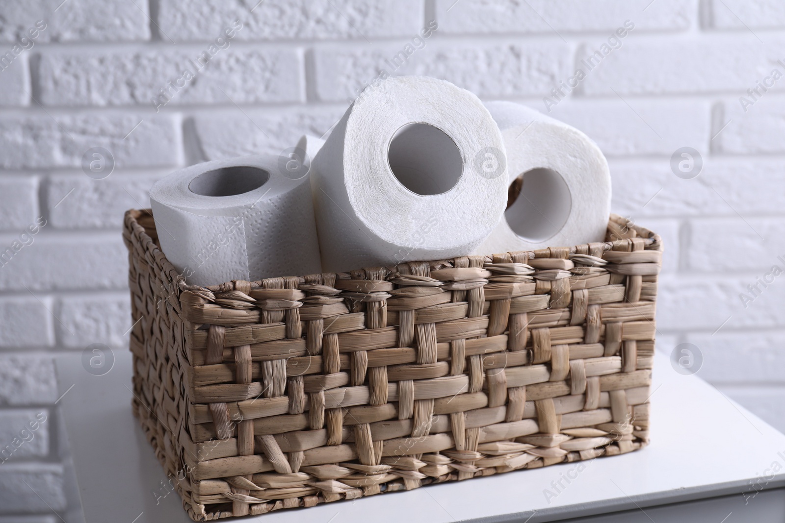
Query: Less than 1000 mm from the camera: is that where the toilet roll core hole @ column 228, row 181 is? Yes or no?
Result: Yes.
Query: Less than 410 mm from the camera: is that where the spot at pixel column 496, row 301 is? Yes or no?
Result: No.
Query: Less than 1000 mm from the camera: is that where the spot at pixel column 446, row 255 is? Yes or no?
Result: Yes.
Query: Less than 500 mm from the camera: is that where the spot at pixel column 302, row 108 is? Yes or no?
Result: No.
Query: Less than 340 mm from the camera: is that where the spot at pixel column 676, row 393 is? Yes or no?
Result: No.
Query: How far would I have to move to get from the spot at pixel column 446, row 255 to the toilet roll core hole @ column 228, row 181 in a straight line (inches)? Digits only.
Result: 6.0
